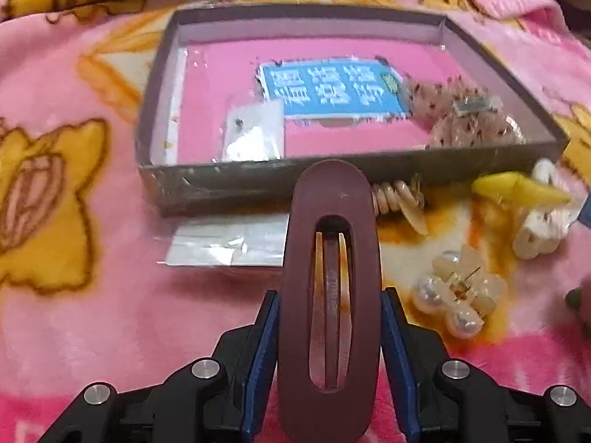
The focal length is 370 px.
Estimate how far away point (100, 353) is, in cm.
14.0
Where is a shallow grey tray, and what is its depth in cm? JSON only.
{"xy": [212, 187], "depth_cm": 18.5}
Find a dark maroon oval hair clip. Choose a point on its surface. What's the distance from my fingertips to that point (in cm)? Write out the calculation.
Where the fingertips would meet: at (328, 308), depth ≈ 13.1 cm
Dark maroon oval hair clip: at (330, 417), depth ≈ 10.3 cm
Ahead = object depth - fingertip depth = 10.3 - 13.1 = -2.8 cm
Right of the fingertips ≈ 0.1 cm
Down from the fingertips ≈ 3.0 cm
Distance = √(ahead² + right² + down²) = √((-2.8)² + 0.1² + 3.0²) = 4.1 cm
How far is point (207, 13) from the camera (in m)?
0.305
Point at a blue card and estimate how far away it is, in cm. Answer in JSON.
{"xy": [350, 89], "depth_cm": 28.9}
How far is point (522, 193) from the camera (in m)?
0.186
